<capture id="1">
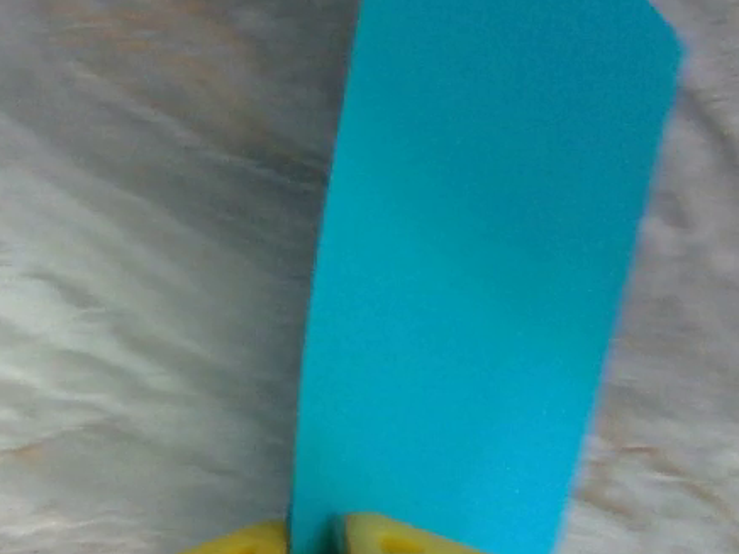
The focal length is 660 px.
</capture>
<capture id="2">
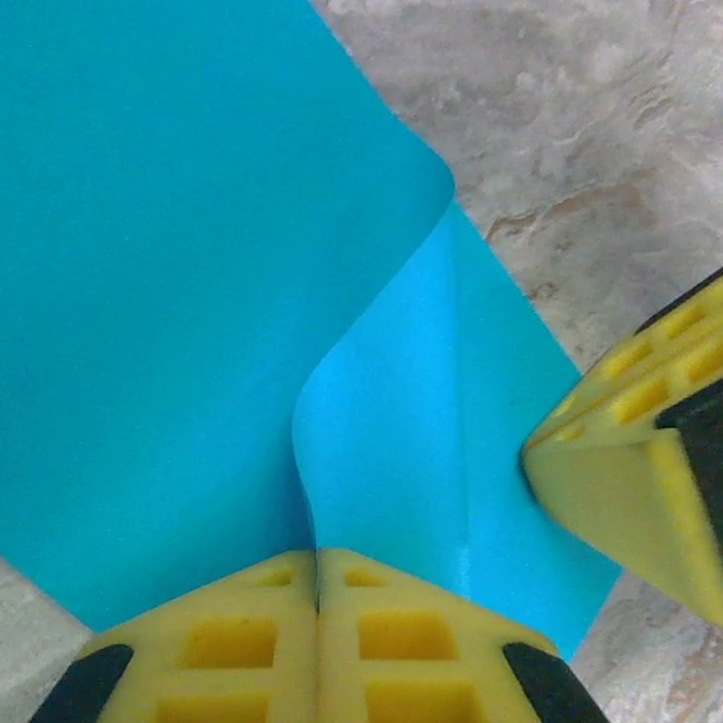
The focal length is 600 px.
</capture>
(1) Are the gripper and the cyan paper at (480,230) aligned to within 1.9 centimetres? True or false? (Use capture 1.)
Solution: False.
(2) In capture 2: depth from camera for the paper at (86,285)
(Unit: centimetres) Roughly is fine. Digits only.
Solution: 9
